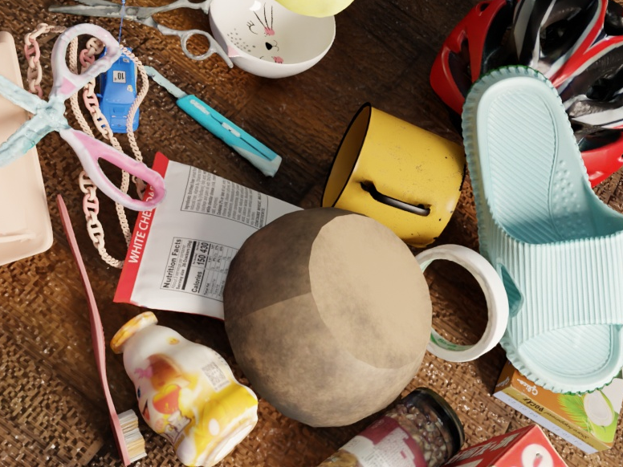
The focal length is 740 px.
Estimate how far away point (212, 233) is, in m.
0.543
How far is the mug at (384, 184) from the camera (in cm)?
61.3
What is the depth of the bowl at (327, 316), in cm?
53.9
